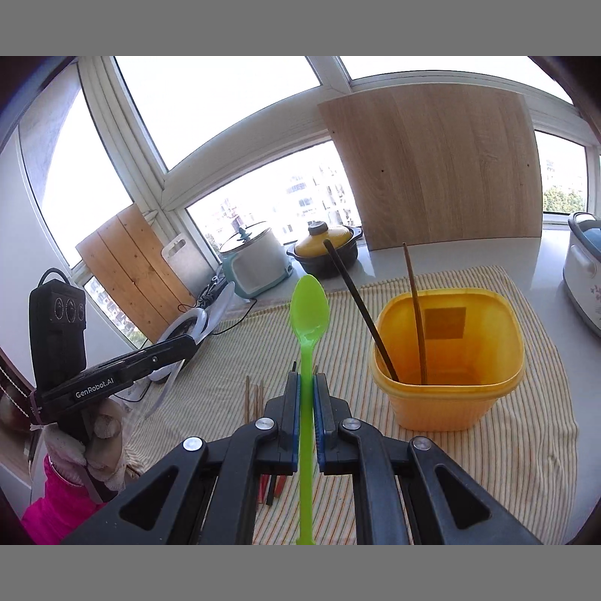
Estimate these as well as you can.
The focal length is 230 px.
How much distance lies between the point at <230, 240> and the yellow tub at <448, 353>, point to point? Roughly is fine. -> 25 inches.
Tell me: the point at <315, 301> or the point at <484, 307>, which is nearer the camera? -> The point at <315, 301>.
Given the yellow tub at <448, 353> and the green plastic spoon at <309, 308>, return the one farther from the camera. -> The yellow tub.
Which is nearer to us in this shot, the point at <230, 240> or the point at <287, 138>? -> The point at <287, 138>.
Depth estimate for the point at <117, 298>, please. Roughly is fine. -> 21 inches.
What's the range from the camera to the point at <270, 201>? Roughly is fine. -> 26 inches.
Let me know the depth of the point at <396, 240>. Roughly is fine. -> 21 inches.
